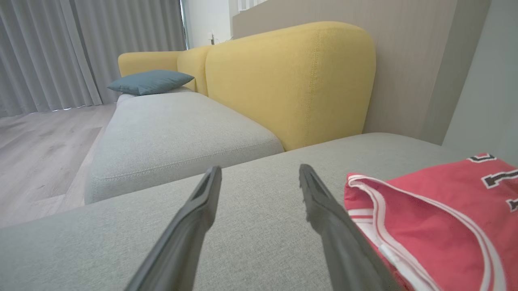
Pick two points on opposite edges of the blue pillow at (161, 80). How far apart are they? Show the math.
True size ≈ 66.3 cm
Edges: (107, 86), (193, 78)
Size in the image = √((193 − 107)² + (86 − 78)²) = 86 px
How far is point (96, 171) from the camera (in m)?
0.466
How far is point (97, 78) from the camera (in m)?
2.794
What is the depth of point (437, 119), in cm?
64.5
